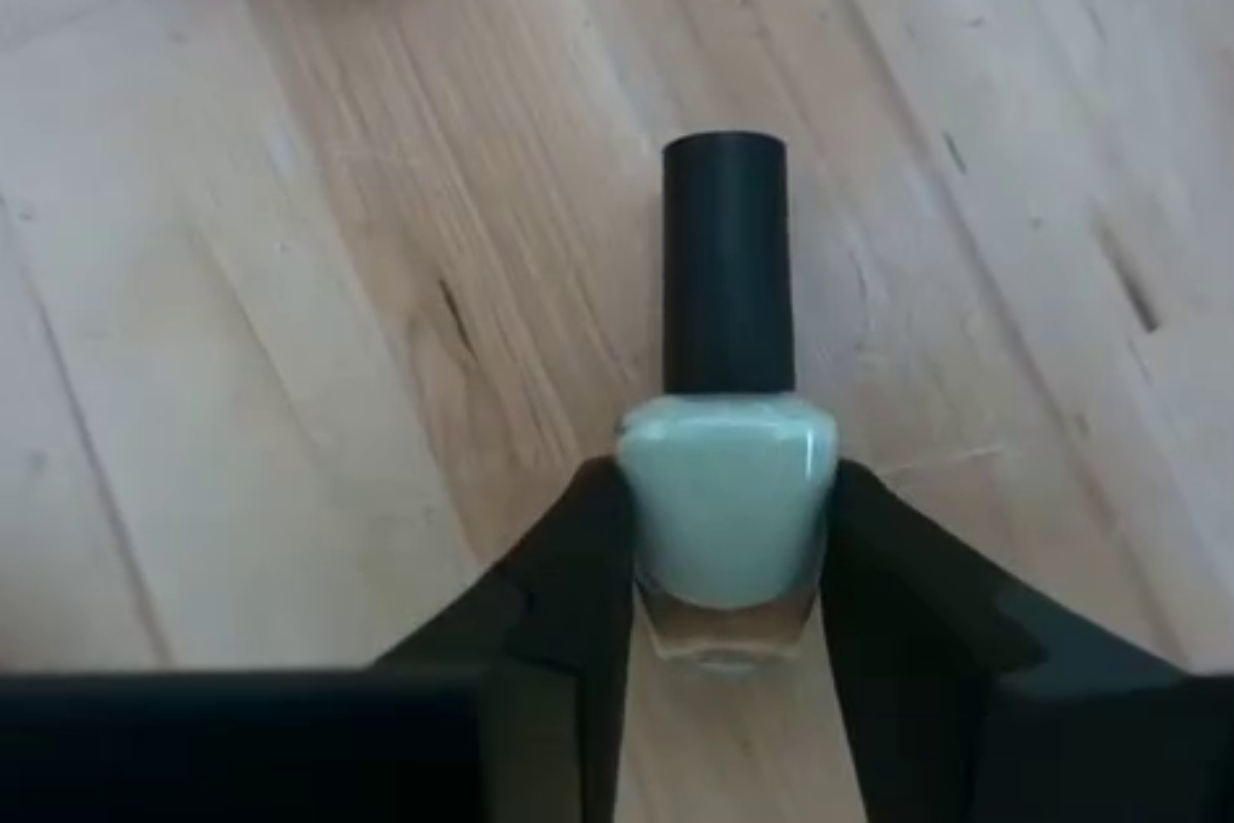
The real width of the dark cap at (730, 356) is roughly 0.5in.
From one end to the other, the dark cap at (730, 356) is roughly 1.1in.
